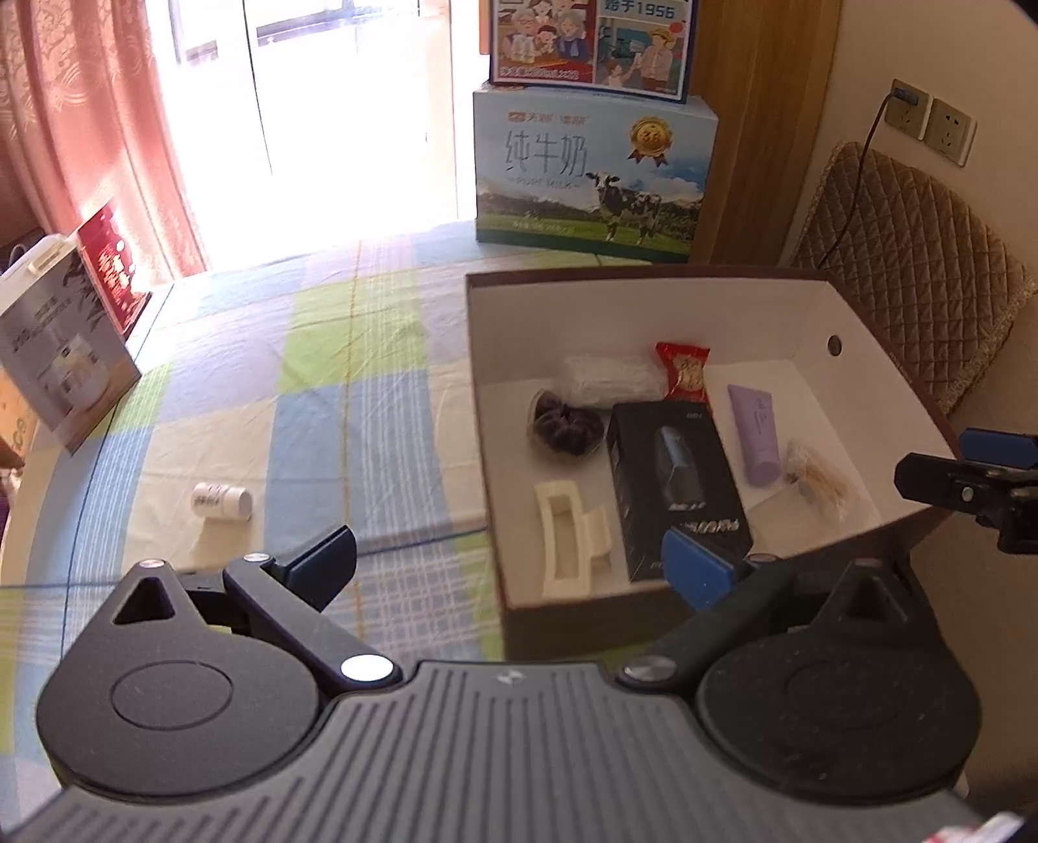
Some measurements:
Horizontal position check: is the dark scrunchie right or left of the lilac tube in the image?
Left.
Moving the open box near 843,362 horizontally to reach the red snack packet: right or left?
Left.
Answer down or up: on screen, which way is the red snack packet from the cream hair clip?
Up.
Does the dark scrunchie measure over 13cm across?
No.
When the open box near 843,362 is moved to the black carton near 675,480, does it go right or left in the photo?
Left.
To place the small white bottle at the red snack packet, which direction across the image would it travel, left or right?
Right.
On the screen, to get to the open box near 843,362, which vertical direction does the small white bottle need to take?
Up.
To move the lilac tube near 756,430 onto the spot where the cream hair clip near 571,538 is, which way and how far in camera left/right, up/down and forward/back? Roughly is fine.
16cm left / 7cm down / 6cm back.
